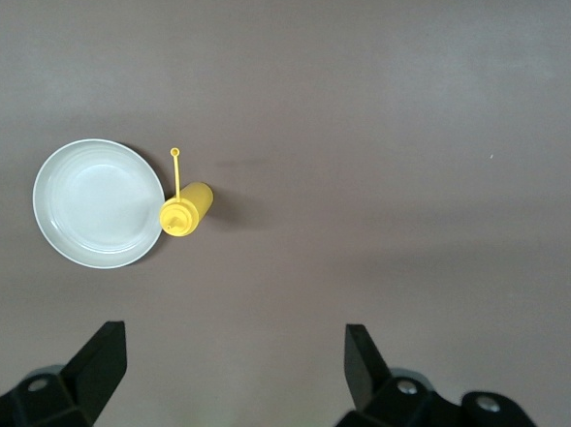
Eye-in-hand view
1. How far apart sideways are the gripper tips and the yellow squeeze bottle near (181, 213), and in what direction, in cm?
8.0 centimeters left.
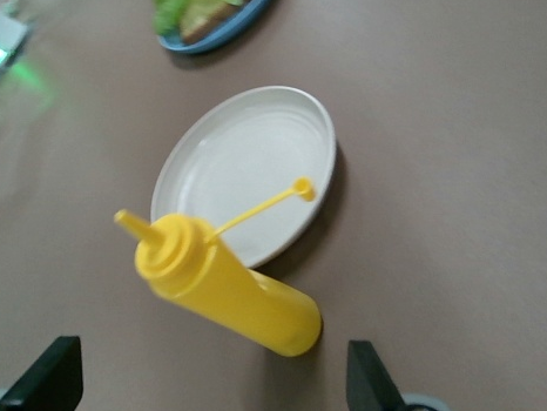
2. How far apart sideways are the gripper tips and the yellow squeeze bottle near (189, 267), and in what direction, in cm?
1.7 centimeters left.
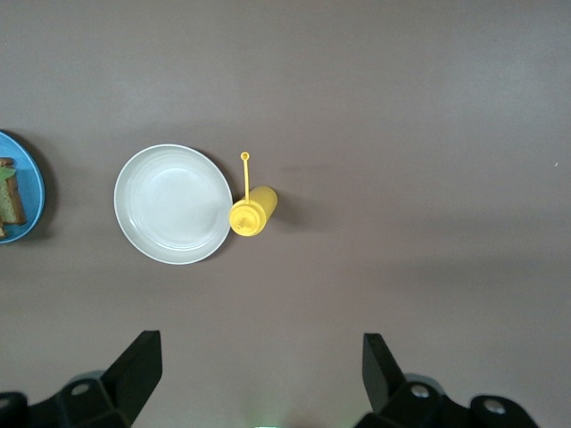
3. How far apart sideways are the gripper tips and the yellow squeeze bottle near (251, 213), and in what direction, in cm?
3.1 centimeters left.
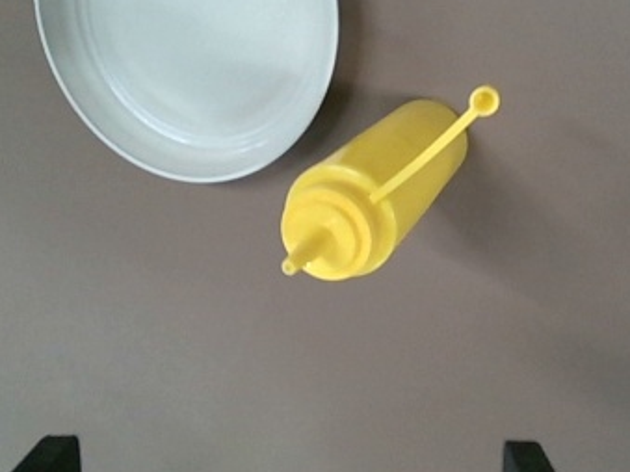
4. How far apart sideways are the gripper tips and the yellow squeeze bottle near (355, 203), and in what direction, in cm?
1.5 centimeters right.
